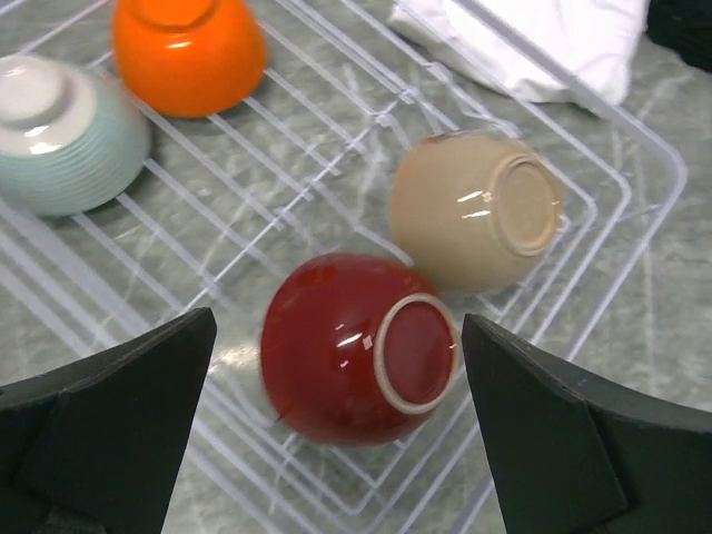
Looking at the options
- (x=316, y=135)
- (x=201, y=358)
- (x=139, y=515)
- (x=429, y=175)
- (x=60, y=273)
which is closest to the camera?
(x=139, y=515)

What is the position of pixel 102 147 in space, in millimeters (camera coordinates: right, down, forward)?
(-163, -79, 280)

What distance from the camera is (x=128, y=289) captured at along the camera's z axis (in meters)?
0.310

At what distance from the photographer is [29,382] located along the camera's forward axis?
0.086 meters

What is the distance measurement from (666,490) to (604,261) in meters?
0.367

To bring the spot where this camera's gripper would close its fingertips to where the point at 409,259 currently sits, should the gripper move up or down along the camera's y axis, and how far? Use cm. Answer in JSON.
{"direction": "up", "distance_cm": 2.4}

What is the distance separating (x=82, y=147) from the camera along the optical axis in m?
0.271

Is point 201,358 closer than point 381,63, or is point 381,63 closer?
point 201,358

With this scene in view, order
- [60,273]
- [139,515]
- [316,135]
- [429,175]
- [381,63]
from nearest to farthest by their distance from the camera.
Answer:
[139,515] → [429,175] → [60,273] → [316,135] → [381,63]

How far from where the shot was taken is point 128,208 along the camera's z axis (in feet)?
1.070

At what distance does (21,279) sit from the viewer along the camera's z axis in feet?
0.989

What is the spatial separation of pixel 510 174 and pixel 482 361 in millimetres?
153

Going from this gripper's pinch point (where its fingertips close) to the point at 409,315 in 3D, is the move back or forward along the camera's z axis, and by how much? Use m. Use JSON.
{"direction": "forward", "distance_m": 0.067}

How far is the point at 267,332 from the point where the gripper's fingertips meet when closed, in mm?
91

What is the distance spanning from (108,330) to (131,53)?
0.192 meters

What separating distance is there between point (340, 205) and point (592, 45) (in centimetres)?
28.1

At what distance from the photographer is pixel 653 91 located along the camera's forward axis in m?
0.438

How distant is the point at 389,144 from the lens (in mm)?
374

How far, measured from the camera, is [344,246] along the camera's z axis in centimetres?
34.3

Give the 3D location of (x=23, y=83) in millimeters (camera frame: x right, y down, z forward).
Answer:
(-196, -110, 255)

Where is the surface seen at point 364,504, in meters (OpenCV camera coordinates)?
(0.007, 0.158, 0.291)

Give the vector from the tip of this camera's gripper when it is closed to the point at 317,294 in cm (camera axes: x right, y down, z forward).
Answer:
(-1.3, -0.5, 7.2)

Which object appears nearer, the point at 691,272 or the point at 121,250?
the point at 121,250

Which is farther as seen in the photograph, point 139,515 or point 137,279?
point 137,279

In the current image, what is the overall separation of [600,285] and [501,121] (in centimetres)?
16.8

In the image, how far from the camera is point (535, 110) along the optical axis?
404 mm

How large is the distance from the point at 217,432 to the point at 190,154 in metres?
0.212
